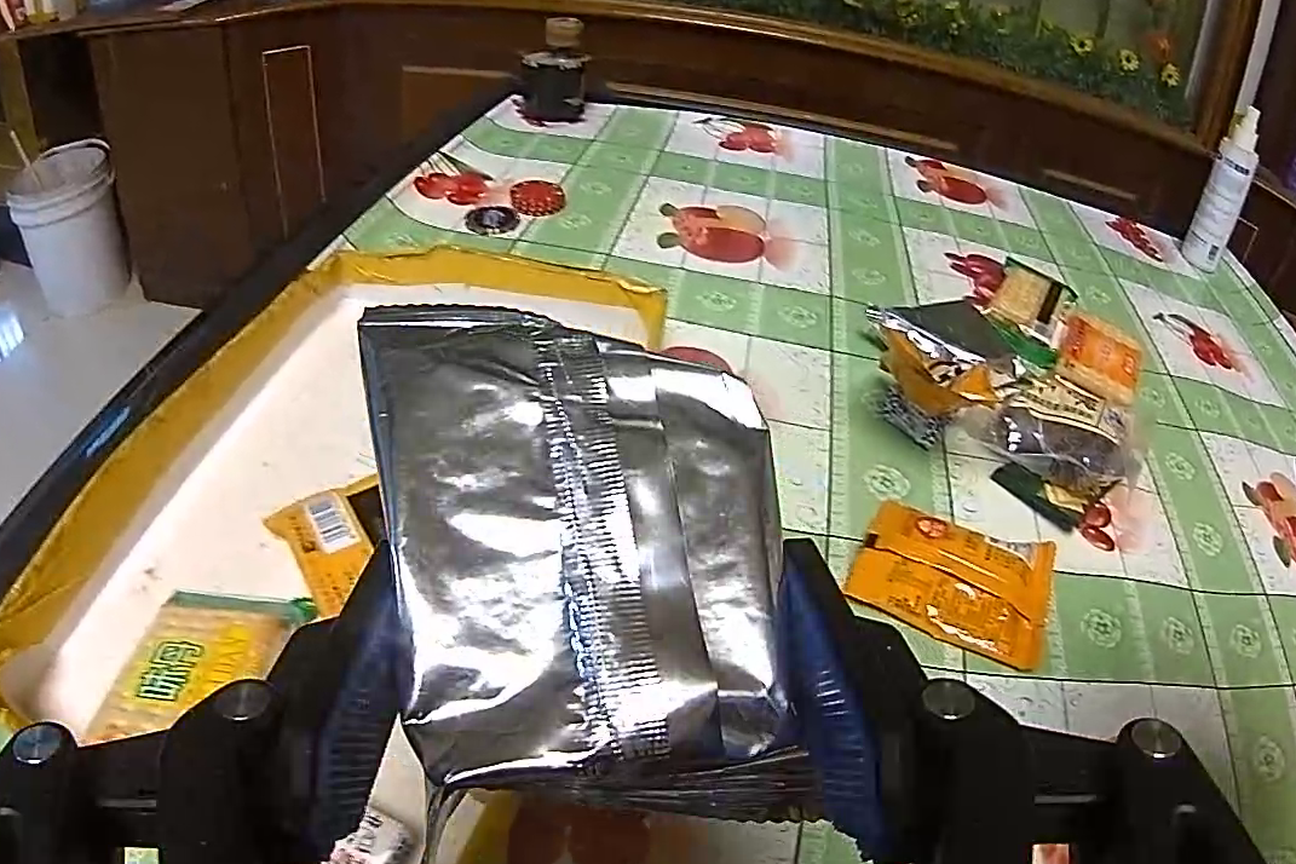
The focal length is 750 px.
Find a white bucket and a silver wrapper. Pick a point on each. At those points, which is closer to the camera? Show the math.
White bucket: at (62, 197), depth ≈ 143.4 cm
Silver wrapper: at (580, 504), depth ≈ 10.7 cm
Depths: 10.7 < 143.4
Closer to the camera: silver wrapper
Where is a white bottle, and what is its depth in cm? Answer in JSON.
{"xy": [1219, 219], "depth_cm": 52.3}
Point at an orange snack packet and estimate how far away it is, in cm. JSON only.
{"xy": [969, 591], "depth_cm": 26.0}
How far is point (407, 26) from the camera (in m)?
1.313
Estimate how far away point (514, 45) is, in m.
1.302
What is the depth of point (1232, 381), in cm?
40.6
